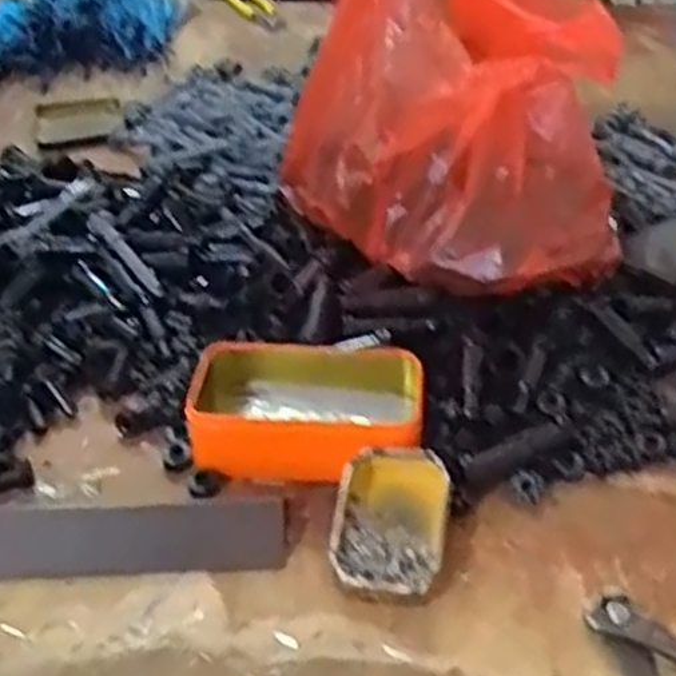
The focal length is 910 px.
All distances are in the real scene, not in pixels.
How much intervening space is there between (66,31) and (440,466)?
2.658 ft

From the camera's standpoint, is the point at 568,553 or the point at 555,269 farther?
the point at 555,269

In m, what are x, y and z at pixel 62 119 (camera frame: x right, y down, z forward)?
(-0.309, -0.245, 1.009)

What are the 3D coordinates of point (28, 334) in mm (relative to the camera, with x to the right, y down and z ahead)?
(-225, -3, 669)

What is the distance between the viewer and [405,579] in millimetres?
502

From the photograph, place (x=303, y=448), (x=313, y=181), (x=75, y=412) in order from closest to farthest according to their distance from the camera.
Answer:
(x=303, y=448) < (x=75, y=412) < (x=313, y=181)

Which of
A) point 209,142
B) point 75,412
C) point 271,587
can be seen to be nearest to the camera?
point 271,587

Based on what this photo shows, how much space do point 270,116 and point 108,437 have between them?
0.408 metres

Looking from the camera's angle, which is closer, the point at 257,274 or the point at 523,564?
the point at 523,564

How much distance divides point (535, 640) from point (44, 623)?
260 mm

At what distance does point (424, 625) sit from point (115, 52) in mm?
848

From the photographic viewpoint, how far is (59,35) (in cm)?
109.5

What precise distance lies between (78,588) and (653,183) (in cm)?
59.0

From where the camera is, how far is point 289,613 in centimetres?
51.2

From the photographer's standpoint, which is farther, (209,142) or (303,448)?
(209,142)

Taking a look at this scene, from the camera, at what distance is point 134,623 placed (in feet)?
1.670

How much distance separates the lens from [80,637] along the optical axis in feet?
1.644

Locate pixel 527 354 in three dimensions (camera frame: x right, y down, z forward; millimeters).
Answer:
(127, 11, 613)

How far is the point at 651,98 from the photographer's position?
0.979 meters

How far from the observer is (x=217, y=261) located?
713mm

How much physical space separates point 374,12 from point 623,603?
401 millimetres

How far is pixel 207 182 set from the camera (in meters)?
0.854

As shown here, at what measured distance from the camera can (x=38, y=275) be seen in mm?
715
